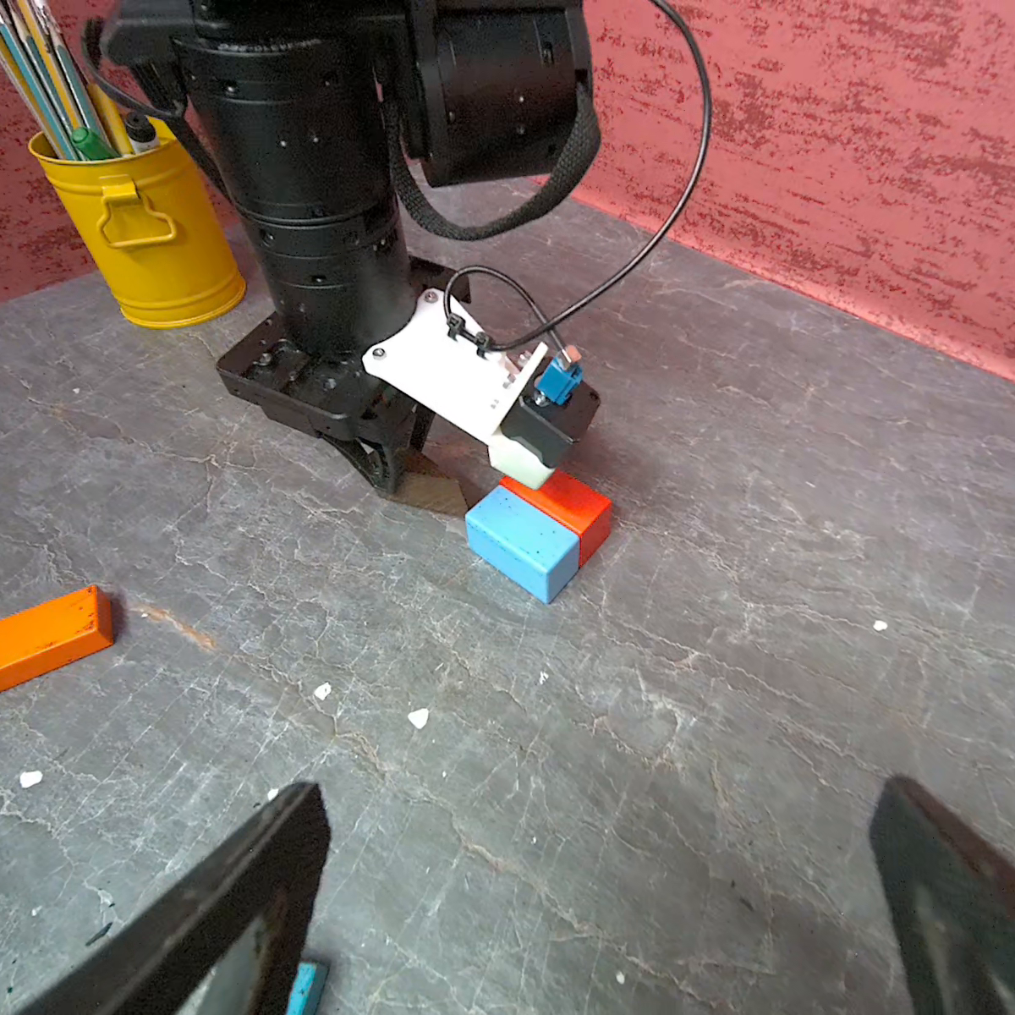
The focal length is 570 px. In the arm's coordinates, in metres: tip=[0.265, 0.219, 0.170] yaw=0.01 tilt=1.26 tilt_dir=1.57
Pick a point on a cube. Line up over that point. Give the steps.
Cube: pixel (512, 534)
Spot straight below the gripper: (582, 982)
Gap right in the picture ≈ -0.039 m
Gap up in the picture ≈ 0.168 m
Picture right, in the arm's axes = (cos(yaw), sin(yaw)) = (cos(0.01), sin(0.01)) = (1.000, 0.010)
Picture up, in the arm's axes = (-sin(yaw), cos(yaw)) = (-0.010, 1.000)
Move = gap right × picture right + gap up × picture up = -0.039 × (1.000, 0.010) + 0.168 × (-0.010, 1.000) = (-0.041, 0.168) m
Target = tip + move = (0.265, 0.219) + (-0.041, 0.168) = (0.224, 0.387) m
Distance to move = √((-0.041)² + 0.168²) = 0.173 m
Already lined up (within 0.02 m)? 0.173 ≥ 0.02, so no
